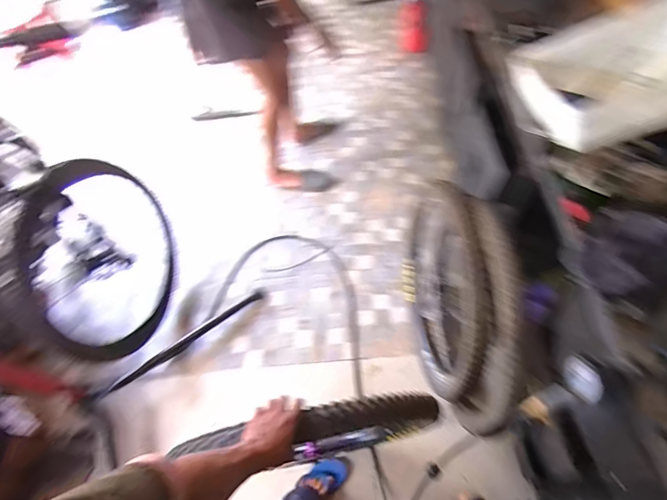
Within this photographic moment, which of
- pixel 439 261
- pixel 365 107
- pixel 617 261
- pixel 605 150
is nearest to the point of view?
pixel 617 261

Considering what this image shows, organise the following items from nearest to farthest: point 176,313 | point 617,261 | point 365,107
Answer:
1. point 617,261
2. point 176,313
3. point 365,107

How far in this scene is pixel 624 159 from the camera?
23.17 inches

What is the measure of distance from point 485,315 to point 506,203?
348 mm

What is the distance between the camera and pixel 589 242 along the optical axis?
23.22 inches

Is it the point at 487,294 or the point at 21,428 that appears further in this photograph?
the point at 21,428

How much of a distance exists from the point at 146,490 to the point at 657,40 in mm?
997

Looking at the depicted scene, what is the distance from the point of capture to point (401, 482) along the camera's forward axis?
1181 millimetres

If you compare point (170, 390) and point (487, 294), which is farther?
point (170, 390)

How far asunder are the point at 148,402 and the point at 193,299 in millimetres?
424

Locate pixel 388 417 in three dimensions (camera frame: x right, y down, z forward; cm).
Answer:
(12.0, 35.6, 79.4)

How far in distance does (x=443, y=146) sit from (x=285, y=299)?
1090 mm

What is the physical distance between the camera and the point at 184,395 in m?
1.535

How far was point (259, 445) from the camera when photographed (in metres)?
0.637

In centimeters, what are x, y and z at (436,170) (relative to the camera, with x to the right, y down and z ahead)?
(51.3, -39.0, 181.7)

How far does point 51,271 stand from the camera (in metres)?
2.075

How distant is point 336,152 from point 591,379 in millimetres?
1688

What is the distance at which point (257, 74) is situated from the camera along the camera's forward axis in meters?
1.619

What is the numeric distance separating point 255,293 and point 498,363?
1.056 meters

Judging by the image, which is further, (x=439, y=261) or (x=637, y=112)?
(x=439, y=261)

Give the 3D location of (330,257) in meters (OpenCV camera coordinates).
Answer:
(-0.004, 0.032, 1.707)

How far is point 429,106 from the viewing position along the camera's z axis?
1962mm

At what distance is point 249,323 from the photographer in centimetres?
159.4
